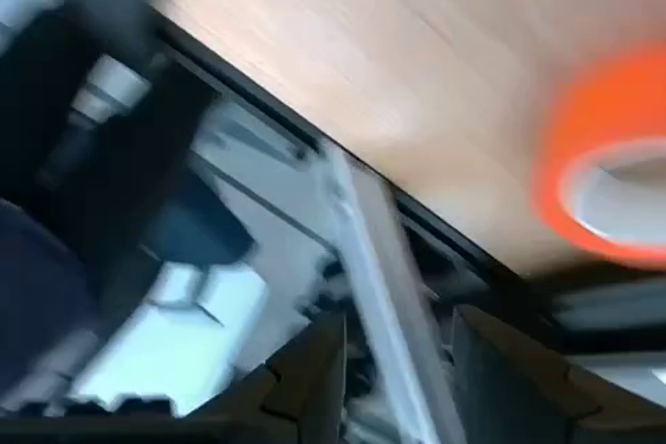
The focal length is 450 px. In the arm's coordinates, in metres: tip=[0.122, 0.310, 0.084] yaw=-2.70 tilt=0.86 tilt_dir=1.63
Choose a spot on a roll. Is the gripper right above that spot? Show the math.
Roll: pixel (665, 175)
Spot straight below the gripper: (494, 80)
Gap right in the image ≈ 0.059 m
Gap up in the image ≈ -0.009 m
Image right, in the arm's axes = (cos(yaw), sin(yaw)) = (cos(-2.70), sin(-2.70)) = (-0.904, -0.427)
Image up, in the arm's axes = (-sin(yaw), cos(yaw)) = (0.427, -0.904)
Move = gap right × image right + gap up × image up = 0.059 × (-0.904, -0.427) + (-0.009) × (0.427, -0.904) = (-0.057, -0.017) m
Target = tip + move = (0.122, 0.310) + (-0.057, -0.017) = (0.065, 0.293) m
Distance to move = √((-0.057)² + (-0.017)²) = 0.059 m
Lined up (within 0.02 m)? 0.059 ≥ 0.02, so no
